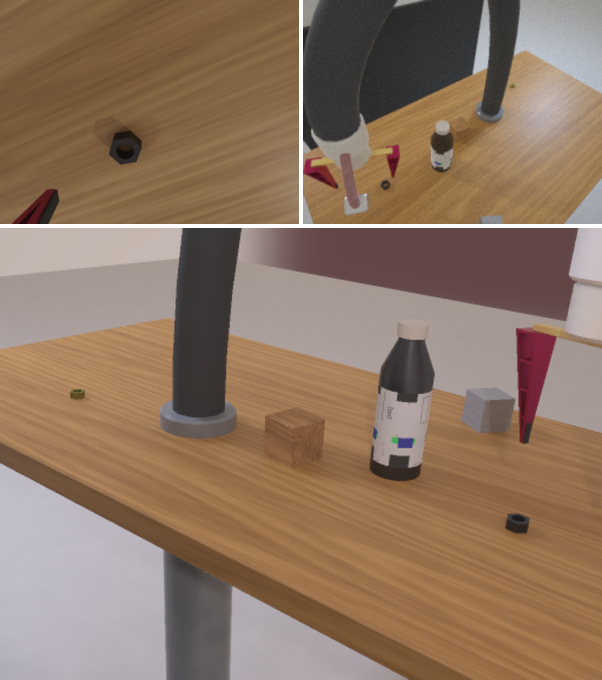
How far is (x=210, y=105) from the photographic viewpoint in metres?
0.19

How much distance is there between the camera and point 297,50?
17.2 centimetres

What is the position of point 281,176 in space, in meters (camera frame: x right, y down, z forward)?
(0.098, 0.047, 0.210)

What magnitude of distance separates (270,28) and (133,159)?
0.383ft

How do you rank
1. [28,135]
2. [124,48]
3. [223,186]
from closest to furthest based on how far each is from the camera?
[124,48]
[28,135]
[223,186]

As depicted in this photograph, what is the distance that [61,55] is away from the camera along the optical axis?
170mm

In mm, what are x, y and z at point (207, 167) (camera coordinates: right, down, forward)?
(42, 40, 206)

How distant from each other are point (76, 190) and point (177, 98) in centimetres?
10.3

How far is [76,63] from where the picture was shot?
0.567ft

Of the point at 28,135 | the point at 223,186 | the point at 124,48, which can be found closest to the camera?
the point at 124,48

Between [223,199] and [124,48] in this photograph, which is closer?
[124,48]

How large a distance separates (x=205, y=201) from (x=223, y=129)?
6.3cm

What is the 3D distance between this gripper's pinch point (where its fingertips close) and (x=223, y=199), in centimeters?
11.1

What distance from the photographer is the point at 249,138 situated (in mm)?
196

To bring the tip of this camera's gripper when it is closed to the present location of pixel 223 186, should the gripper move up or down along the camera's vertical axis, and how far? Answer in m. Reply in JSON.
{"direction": "down", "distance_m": 0.020}

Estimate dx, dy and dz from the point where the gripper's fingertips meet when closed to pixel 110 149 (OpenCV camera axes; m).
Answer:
(-0.039, -0.012, 0.064)

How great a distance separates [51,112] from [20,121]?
0.074 feet

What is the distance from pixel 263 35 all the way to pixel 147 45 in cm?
6.9

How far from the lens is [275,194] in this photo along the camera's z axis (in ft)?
0.71

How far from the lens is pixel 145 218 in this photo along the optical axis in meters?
0.23

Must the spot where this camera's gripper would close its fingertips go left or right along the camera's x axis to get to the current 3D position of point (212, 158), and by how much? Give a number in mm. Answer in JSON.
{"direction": "right", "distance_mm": 31}

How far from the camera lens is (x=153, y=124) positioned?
0.626 feet

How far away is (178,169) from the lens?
206 mm

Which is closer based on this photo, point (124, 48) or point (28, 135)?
point (124, 48)

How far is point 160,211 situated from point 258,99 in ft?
0.37

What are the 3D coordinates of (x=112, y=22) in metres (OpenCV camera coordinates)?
(-0.021, -0.052, 0.163)
